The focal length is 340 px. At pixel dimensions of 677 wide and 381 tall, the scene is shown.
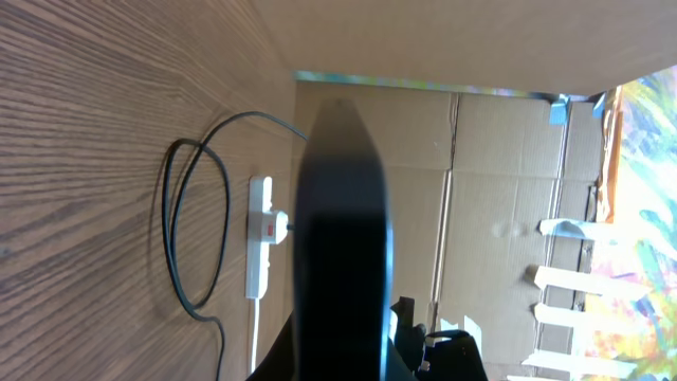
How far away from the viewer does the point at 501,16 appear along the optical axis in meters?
0.51

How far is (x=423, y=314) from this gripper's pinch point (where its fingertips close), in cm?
99.0

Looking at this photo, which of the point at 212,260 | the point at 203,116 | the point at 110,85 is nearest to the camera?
the point at 110,85

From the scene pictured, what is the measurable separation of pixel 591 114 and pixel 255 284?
980mm

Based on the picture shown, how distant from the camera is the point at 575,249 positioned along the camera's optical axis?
968 millimetres

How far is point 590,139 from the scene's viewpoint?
0.94m

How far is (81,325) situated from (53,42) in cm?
16.2

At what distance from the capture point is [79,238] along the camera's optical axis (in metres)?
0.20

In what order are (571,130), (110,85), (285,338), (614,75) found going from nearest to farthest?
(285,338), (110,85), (614,75), (571,130)

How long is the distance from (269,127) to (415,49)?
0.33 metres

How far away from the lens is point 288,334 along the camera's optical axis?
7.3 cm

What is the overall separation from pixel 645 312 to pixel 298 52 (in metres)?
1.20

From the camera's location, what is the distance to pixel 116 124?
22.8cm

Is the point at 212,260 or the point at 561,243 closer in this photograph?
the point at 212,260

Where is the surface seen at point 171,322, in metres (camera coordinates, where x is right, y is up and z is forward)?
(-0.158, -0.124, 0.322)

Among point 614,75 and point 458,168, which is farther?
point 458,168

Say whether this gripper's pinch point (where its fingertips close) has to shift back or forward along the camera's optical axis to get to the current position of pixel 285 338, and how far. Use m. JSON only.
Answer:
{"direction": "back", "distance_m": 0.024}

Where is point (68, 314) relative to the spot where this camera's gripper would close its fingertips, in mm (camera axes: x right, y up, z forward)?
(-156, -38, 101)

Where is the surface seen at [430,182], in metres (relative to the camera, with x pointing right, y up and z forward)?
(0.254, 0.024, 0.961)

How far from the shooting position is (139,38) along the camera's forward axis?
24.4 cm

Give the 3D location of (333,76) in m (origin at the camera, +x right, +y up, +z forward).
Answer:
(-0.014, 0.307, 0.923)

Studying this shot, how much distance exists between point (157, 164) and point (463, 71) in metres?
0.72

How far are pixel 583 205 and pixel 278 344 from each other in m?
1.13

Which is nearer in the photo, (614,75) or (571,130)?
(614,75)

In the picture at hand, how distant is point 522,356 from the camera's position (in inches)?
39.43

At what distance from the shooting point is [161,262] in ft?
0.97

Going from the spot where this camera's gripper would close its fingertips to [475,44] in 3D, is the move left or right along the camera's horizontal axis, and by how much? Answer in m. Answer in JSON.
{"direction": "right", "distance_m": 0.251}
